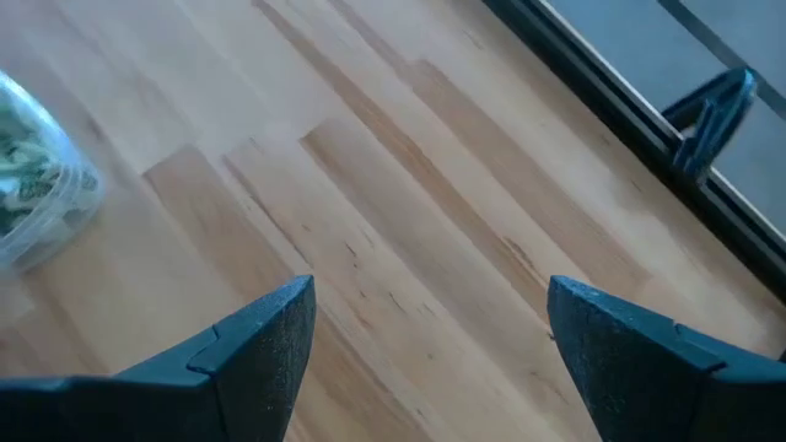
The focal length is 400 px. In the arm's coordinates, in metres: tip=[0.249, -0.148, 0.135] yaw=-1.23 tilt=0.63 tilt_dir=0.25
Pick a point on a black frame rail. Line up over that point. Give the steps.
Black frame rail: pixel (640, 124)
Where the gripper would land: (402, 312)
Gap right in the picture ≈ 0.169 m
Gap up in the picture ≈ 0.130 m
Picture right, in the arm's axes = (cos(yaw), sin(yaw)) = (cos(-1.23), sin(-1.23)) = (0.334, -0.942)
Picture up, in the arm's axes = (-sin(yaw), cos(yaw)) = (0.942, 0.334)
Move = gap right × picture right + gap up × picture up = 0.169 × (0.334, -0.942) + 0.130 × (0.942, 0.334) = (0.179, -0.116) m
Goal = tip + move = (0.249, -0.148) + (0.179, -0.116) = (0.428, -0.264) m
Length of the move = √(0.179² + (-0.116)²) = 0.213 m
Lined up already (within 0.02 m)? 0.213 ≥ 0.02, so no
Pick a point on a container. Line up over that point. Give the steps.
Container: pixel (50, 179)
Where the gripper would land: (402, 312)
Gap right in the picture ≈ -0.187 m
Gap up in the picture ≈ 0.065 m
Picture right, in the arm's axes = (cos(yaw), sin(yaw)) = (cos(-1.23), sin(-1.23)) = (0.334, -0.942)
Picture up, in the arm's axes = (-sin(yaw), cos(yaw)) = (0.942, 0.334)
Move = gap right × picture right + gap up × picture up = -0.187 × (0.334, -0.942) + 0.065 × (0.942, 0.334) = (-0.001, 0.198) m
Goal = tip + move = (0.249, -0.148) + (-0.001, 0.198) = (0.248, 0.050) m
Length of the move = √((-0.001)² + 0.198²) = 0.198 m
Lined up already (within 0.02 m)? 0.198 ≥ 0.02, so no
